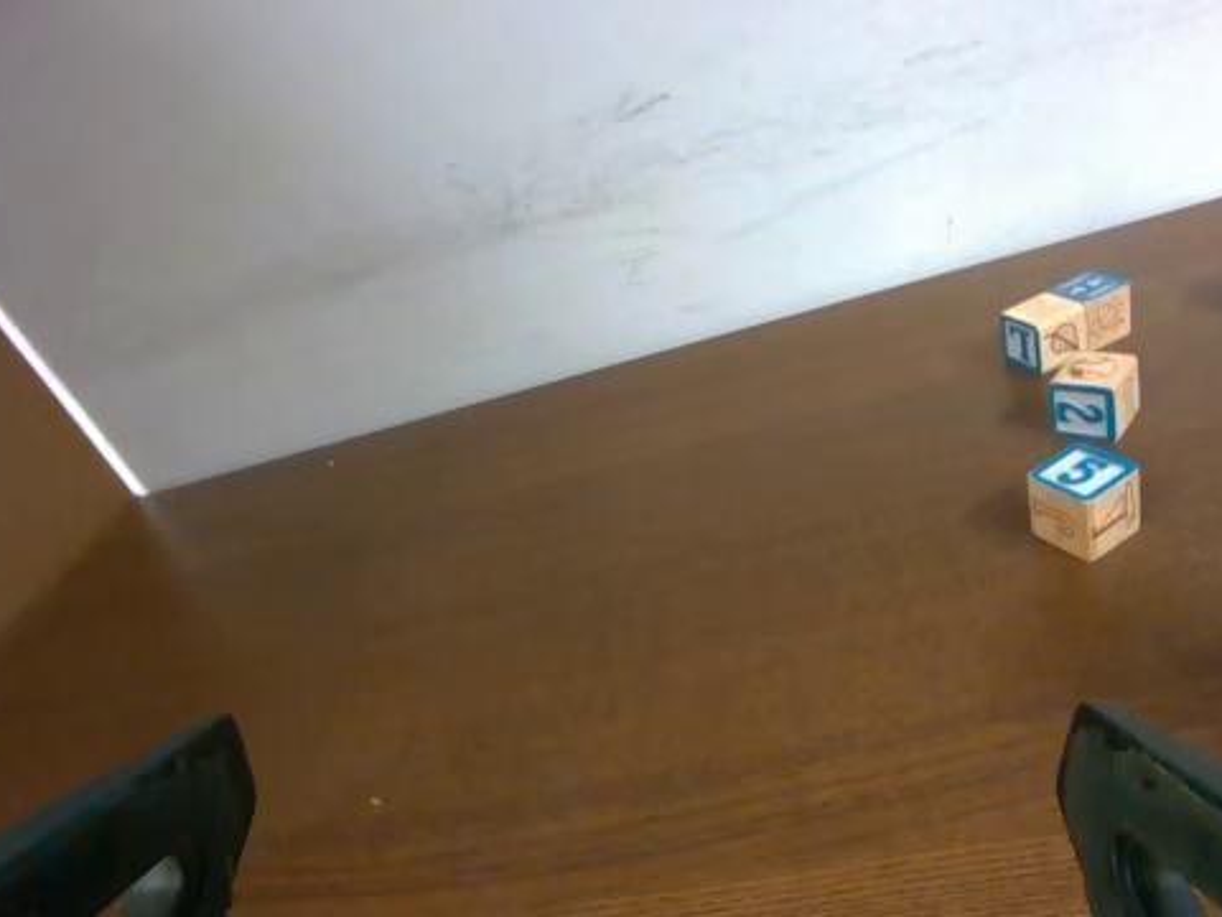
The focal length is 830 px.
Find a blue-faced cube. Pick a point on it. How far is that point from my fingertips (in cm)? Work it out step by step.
Where the fingertips would meet: at (653, 753), depth ≈ 9.5 cm
Blue-faced cube: at (1085, 482), depth ≈ 31.8 cm
Ahead = object depth - fingertip depth = 31.8 - 9.5 = 22.3 cm
Right of the fingertips ≈ 16.5 cm
Down from the fingertips ≈ -2.5 cm
Distance = sqrt(ahead^2 + right^2 + down^2) = sqrt(22.3^2 + 16.5^2 + (-2.5)^2) = 27.9 cm
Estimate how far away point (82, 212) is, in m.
0.598
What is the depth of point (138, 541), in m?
0.638
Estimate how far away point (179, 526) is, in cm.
63.7
